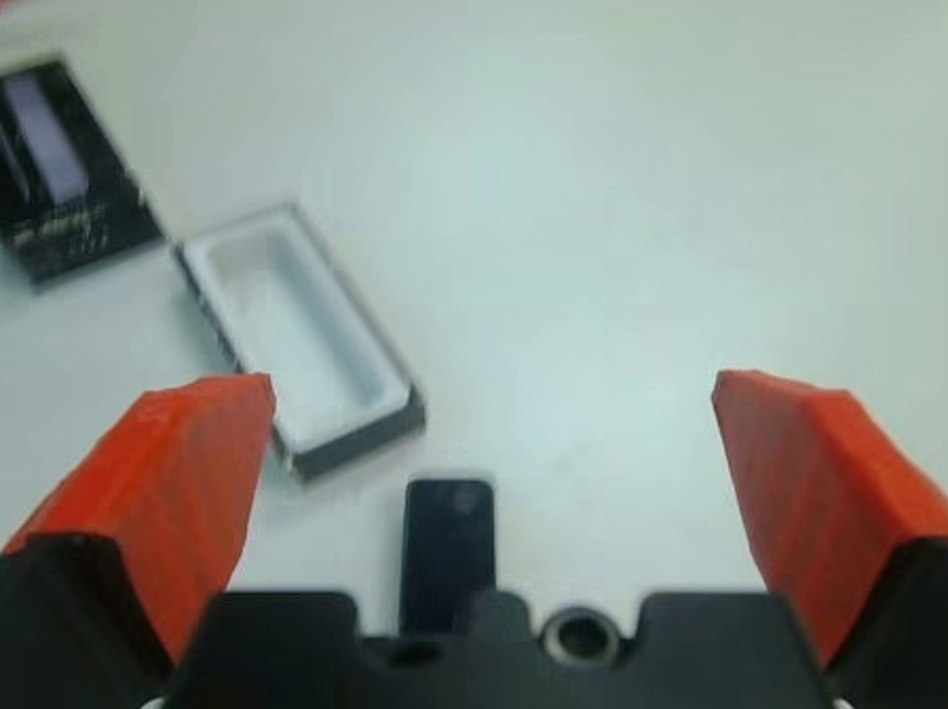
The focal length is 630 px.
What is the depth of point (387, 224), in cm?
26.5
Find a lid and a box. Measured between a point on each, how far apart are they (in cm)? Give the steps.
Lid: at (43, 165), depth ~ 23.7 cm
Box: at (294, 340), depth ~ 23.2 cm
Difference across the image ~ 11.9 cm
Depth difference = 23.7 - 23.2 = 0.5 cm
Total distance = sqrt(difference across the image**2 + depth difference**2) = sqrt(11.9**2 + 0.5**2) = 11.9 cm
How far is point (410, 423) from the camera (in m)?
0.21
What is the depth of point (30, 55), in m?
0.30
